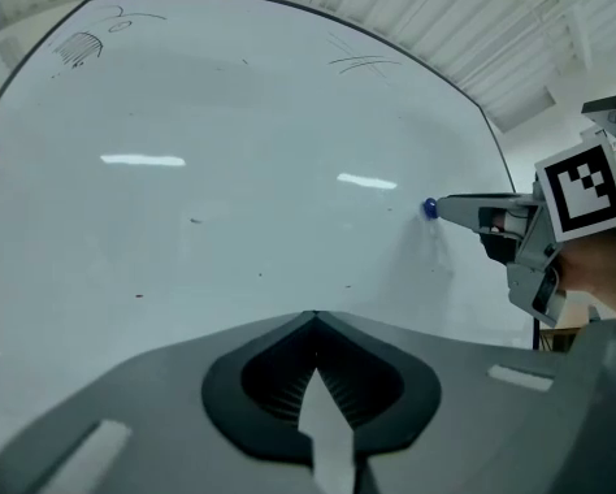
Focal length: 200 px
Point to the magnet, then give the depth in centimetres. <430, 208>, 21.9 centimetres
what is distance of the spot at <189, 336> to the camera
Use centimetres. Around 12.5 centimetres.
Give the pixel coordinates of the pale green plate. This photo doesn't show any pale green plate.
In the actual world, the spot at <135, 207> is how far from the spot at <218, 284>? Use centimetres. Around 8.8 centimetres.
